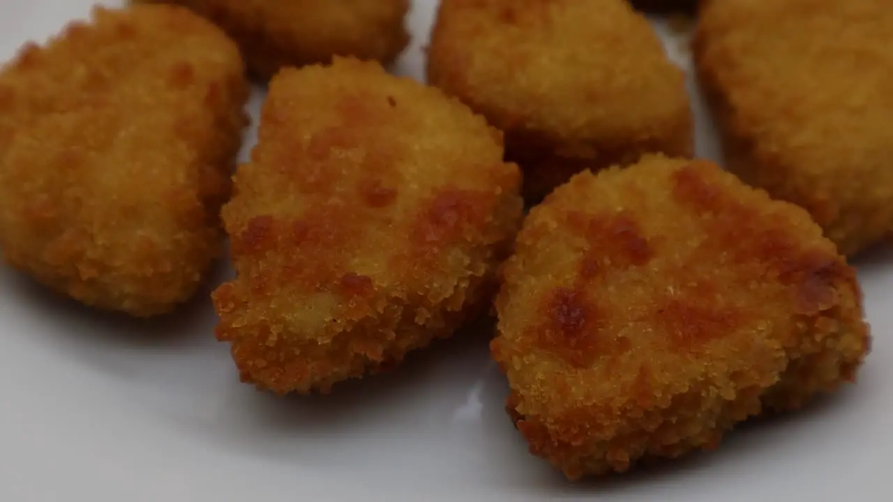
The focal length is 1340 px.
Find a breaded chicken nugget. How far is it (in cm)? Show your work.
Location: (668, 314)
Opposite edges: (494, 353), (853, 270)
Size in pixels = sqrt((853 - 494)**2 + (353 - 270)**2) = 368 px
True size ~ 4.5 cm
Depth = focal length * true size / size in pixels = 1340 * 4.5 / 368 = 16.4 cm
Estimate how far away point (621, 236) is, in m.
0.169
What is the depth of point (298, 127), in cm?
18.3
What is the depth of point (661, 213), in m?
0.172
